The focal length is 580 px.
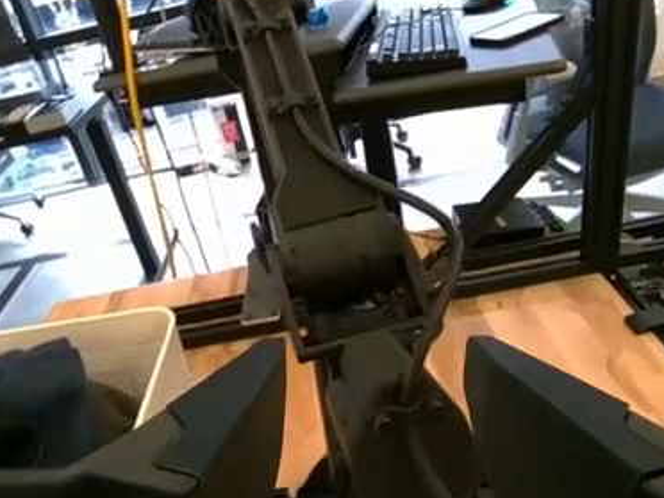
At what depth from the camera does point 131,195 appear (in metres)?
2.37

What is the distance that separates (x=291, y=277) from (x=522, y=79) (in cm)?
75.3

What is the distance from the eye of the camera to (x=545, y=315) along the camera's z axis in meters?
0.69

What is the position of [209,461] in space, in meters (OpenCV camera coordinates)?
(-0.013, 0.023, 0.061)

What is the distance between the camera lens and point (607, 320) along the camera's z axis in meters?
0.66

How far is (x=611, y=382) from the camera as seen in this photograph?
57.8cm

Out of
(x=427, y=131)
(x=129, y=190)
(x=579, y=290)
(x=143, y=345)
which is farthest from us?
(x=427, y=131)

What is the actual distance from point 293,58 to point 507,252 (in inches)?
19.26

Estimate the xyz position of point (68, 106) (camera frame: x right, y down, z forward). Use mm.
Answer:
(-913, -494, 1987)

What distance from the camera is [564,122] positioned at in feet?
2.12

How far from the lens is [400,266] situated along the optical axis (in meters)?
0.33

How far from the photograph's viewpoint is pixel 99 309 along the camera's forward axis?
0.88 metres

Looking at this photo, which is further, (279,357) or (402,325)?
(402,325)

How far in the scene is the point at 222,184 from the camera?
327.5 cm

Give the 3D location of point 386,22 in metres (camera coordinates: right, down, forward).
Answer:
(0.112, -0.471, 1.224)

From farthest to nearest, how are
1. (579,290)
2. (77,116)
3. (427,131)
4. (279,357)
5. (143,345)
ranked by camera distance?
(427,131) > (77,116) > (579,290) > (143,345) > (279,357)

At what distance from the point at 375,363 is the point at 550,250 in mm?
568

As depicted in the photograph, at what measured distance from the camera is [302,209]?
342mm

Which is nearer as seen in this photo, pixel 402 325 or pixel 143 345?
pixel 402 325

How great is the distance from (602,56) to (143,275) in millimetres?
2258

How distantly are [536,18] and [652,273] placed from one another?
0.60 m

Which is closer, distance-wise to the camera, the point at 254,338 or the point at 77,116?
the point at 254,338

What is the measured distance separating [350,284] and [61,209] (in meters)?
3.52
